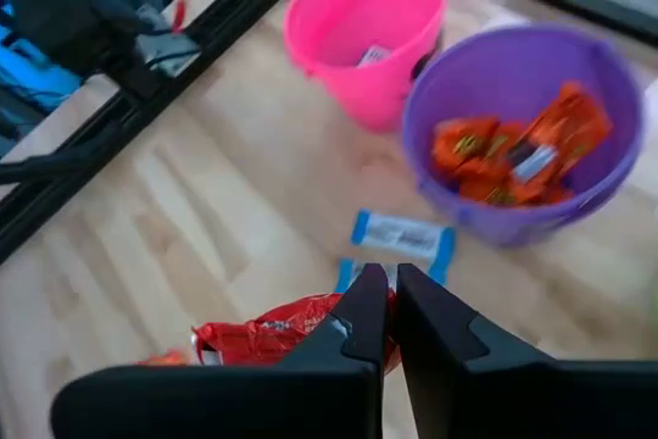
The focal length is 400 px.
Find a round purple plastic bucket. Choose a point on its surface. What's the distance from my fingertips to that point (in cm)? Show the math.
Where the fingertips would meet: at (397, 286), depth ≈ 10.9 cm
Round purple plastic bucket: at (498, 77), depth ≈ 31.0 cm
Forward = object depth − fingertip depth = 31.0 − 10.9 = 20.1 cm
Right of the fingertips ≈ 9.9 cm
Down from the fingertips ≈ -12.9 cm
Straight-line distance = √(forward² + right² + down²) = √(20.1² + 9.9² + (-12.9)²) = 25.9 cm
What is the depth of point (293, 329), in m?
0.117
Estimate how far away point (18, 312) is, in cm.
48.1
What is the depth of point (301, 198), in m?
0.417
